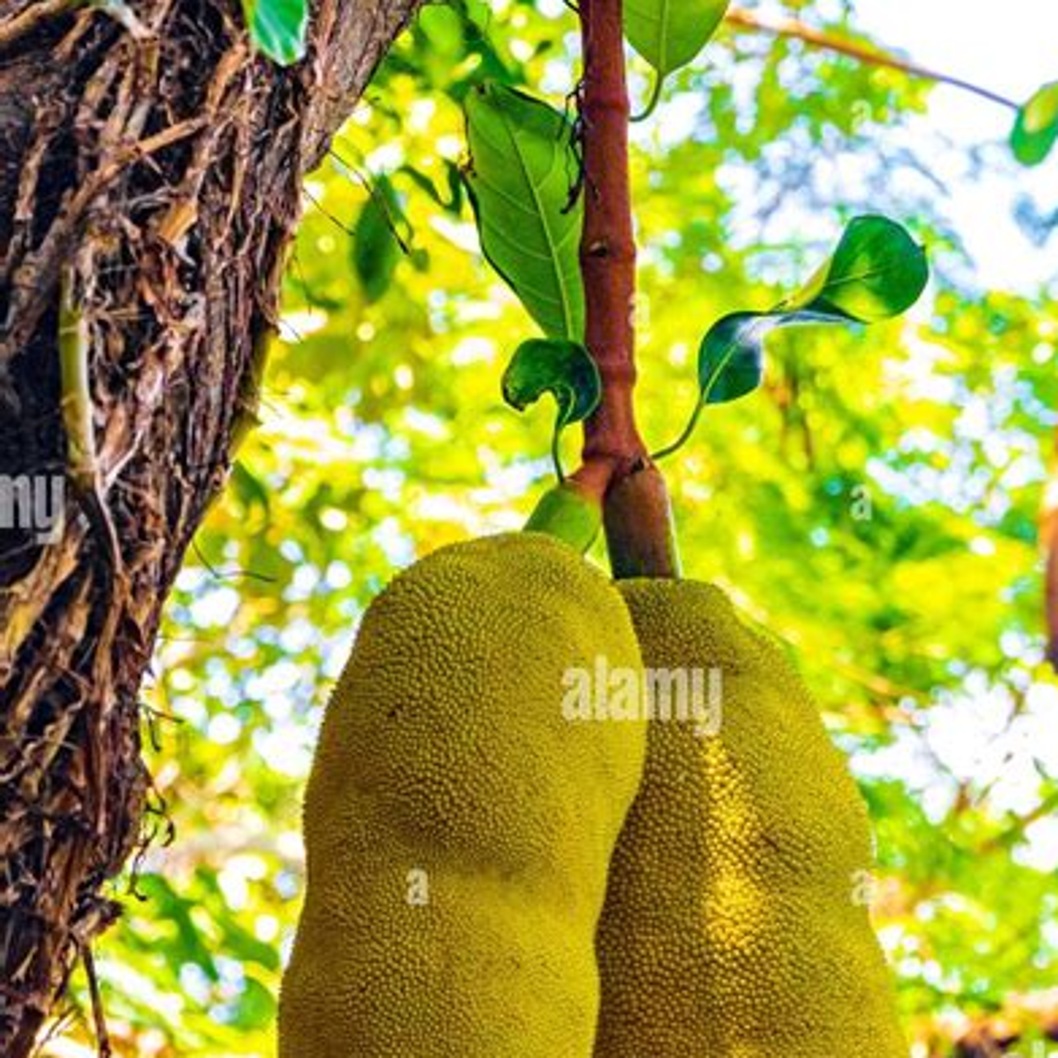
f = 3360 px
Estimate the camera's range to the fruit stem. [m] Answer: 1.62m.
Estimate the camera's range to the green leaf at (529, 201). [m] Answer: 1.66m.
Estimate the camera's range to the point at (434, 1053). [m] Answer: 1.30m.
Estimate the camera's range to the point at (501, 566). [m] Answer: 1.44m.
